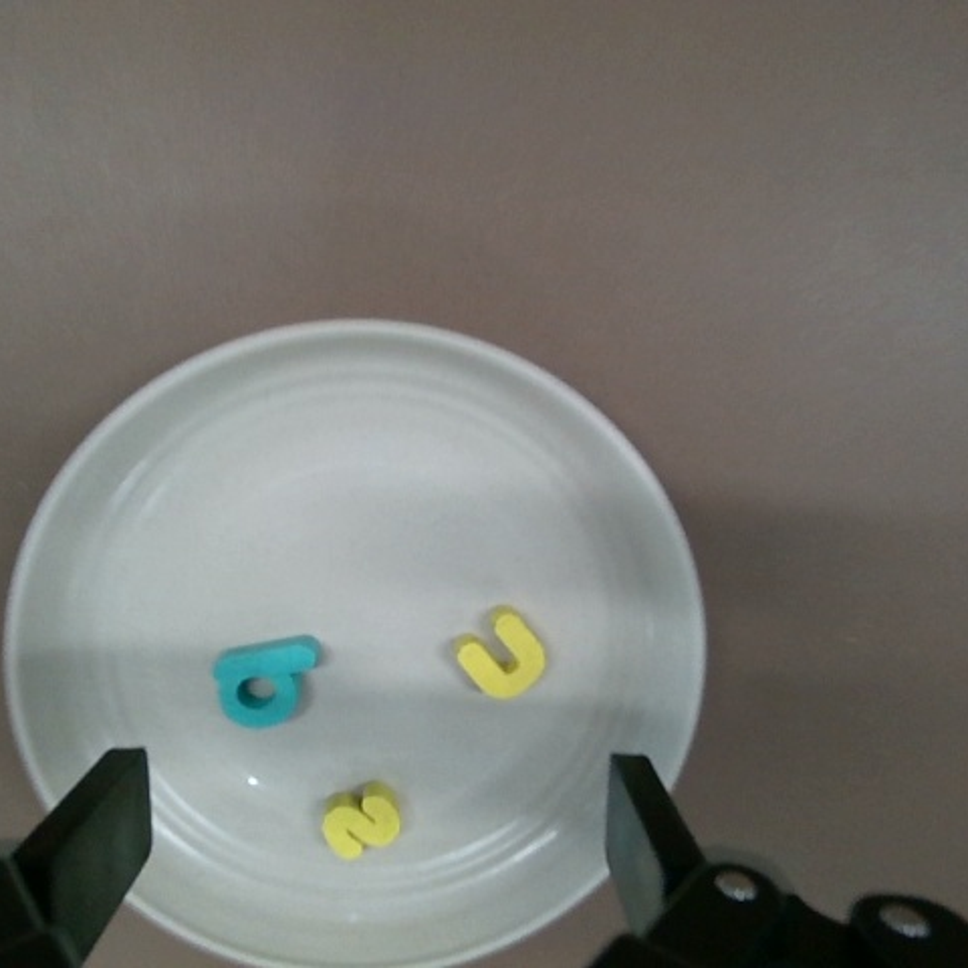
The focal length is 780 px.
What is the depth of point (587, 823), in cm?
24.4
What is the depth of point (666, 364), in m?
0.235
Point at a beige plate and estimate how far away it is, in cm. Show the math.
Position in the image: (374, 487)
Endpoints: (5, 644), (704, 644)
Span in the image = 704 − 5 = 699 px
True span ≈ 19.7 cm
Depth = focal length × true span / span in the image = 780 × 19.7 / 699 = 22.0 cm
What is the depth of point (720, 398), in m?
0.237
